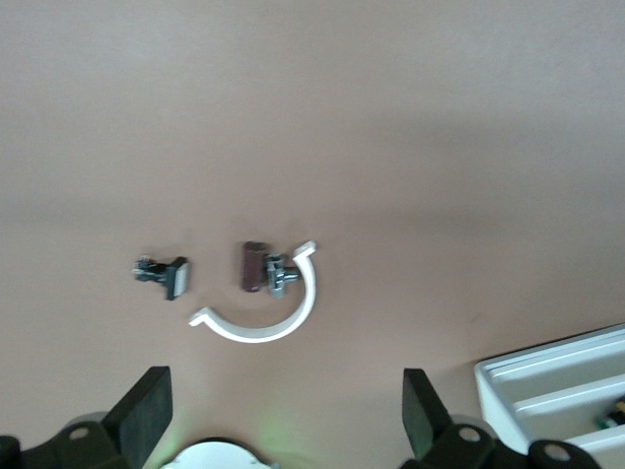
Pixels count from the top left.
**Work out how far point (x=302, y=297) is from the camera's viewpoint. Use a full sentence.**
Point (x=302, y=297) sits 544mm from the camera.

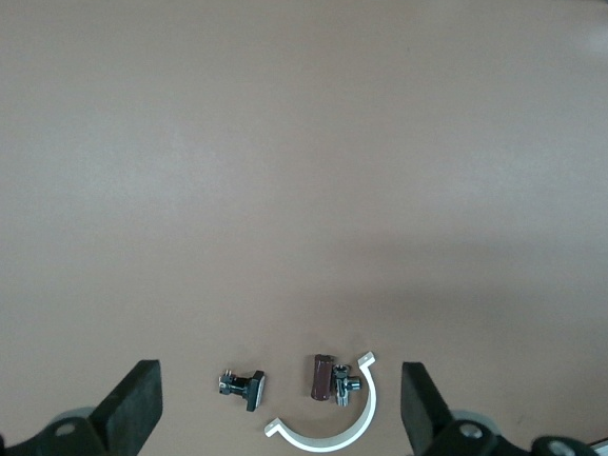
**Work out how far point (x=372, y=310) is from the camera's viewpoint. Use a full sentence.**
Point (x=372, y=310) sits 618mm from the camera.

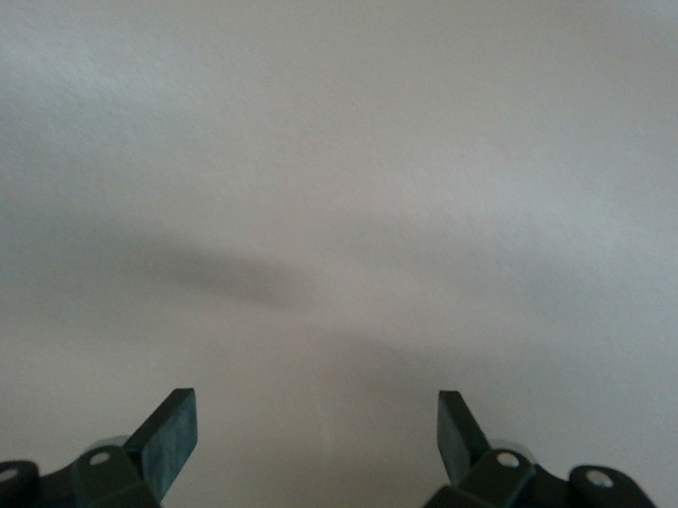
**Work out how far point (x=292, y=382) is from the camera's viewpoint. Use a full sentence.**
Point (x=292, y=382) sits 280mm from the camera.

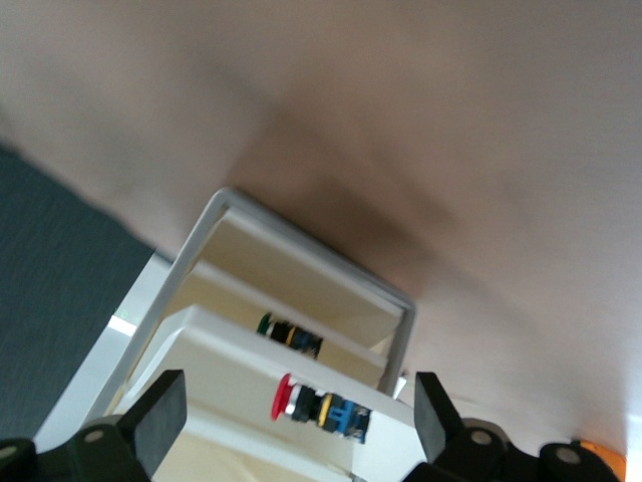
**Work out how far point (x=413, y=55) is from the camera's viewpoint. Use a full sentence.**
Point (x=413, y=55) sits 196mm from the camera.

